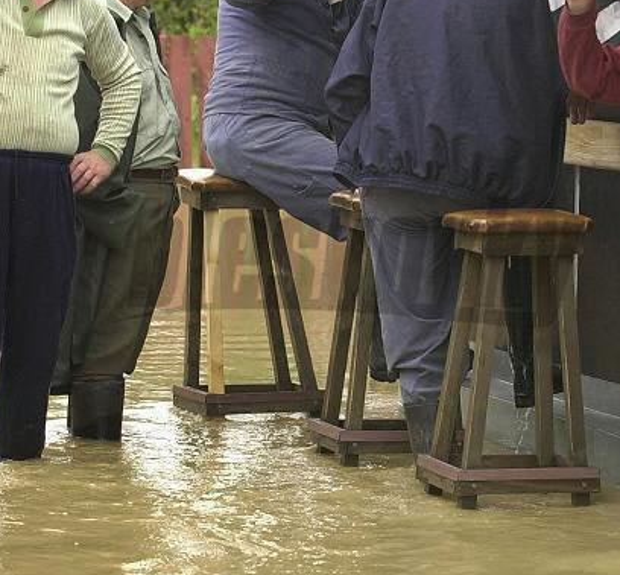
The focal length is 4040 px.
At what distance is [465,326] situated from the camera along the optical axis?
507 inches

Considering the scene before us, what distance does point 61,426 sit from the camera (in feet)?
50.9

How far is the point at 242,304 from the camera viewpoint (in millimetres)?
23163

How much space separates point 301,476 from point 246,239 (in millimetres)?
12764

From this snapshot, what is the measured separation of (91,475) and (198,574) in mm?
2735

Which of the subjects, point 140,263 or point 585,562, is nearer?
point 585,562

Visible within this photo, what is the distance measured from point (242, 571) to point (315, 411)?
519 cm

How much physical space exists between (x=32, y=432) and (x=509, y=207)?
1.95 m

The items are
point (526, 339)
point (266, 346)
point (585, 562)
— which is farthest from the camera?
point (266, 346)

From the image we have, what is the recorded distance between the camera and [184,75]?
130ft

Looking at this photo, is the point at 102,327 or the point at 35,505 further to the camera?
the point at 102,327

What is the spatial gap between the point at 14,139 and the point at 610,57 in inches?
99.7

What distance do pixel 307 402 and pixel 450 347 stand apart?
10.8 ft

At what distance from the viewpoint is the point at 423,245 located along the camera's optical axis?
13.4 meters

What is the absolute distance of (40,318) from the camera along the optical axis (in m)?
13.8

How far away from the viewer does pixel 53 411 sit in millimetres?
16178

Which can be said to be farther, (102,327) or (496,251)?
(102,327)

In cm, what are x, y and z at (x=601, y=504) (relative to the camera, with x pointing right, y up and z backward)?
(94, -70, -1302)

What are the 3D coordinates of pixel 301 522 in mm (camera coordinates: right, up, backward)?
(-25, -715, -12316)

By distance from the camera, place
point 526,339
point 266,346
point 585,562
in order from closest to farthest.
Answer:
point 585,562 < point 526,339 < point 266,346

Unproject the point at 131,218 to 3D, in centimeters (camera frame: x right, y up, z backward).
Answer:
(-66, 26, -1498)

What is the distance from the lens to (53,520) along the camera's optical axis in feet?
40.1

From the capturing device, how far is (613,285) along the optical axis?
13884mm
